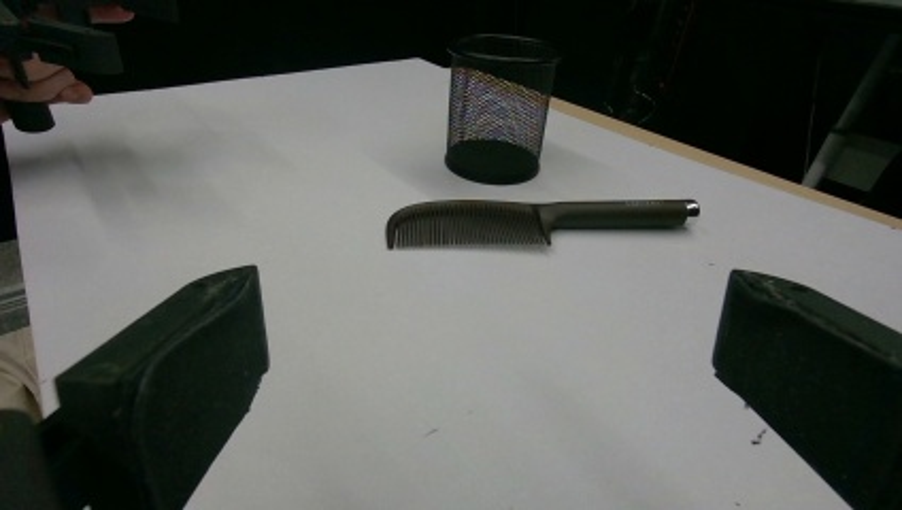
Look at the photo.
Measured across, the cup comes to 2.9 in.
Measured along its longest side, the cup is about 4.9 in.
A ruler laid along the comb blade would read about 4.0 in.
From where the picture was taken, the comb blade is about 12.3 in away.
